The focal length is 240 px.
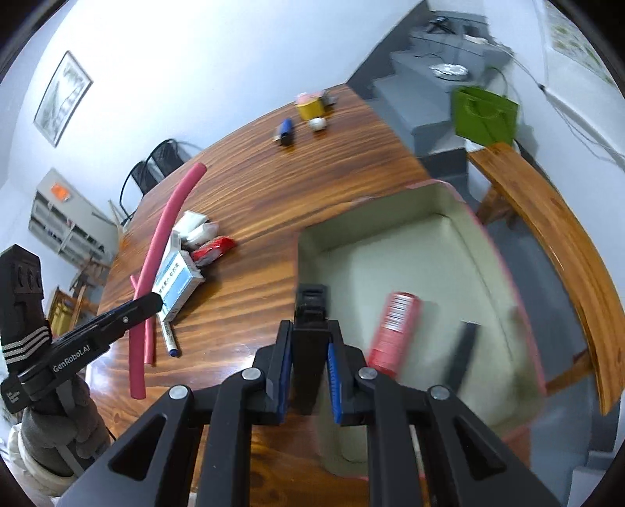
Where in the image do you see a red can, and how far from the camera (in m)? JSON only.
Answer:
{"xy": [395, 331], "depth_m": 0.187}

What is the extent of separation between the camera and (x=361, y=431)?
18.0cm

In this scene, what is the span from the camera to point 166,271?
13.88 inches

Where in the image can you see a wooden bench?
(546, 234)

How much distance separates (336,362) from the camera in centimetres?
8.5

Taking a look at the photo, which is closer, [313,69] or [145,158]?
[313,69]

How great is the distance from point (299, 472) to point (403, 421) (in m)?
0.210

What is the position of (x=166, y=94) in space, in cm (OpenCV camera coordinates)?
(-121.8, -148.4, 140.0)

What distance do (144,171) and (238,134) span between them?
1928 mm

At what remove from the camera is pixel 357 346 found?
0.226 metres

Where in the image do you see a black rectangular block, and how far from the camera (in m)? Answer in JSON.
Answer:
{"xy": [310, 331], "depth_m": 0.100}

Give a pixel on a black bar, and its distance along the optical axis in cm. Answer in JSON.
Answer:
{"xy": [463, 355], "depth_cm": 16.3}

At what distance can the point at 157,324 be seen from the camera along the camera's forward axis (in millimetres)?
382

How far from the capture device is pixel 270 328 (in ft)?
0.921

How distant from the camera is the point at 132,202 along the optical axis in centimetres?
225.1

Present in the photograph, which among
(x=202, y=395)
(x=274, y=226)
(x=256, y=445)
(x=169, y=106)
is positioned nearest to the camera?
(x=202, y=395)

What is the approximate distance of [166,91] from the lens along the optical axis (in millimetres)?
1367

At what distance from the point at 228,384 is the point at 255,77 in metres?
2.064

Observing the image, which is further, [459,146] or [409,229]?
[459,146]

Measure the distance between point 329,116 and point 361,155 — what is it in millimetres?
225

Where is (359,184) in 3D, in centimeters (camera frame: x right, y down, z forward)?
(7.7, -12.4, 34.3)
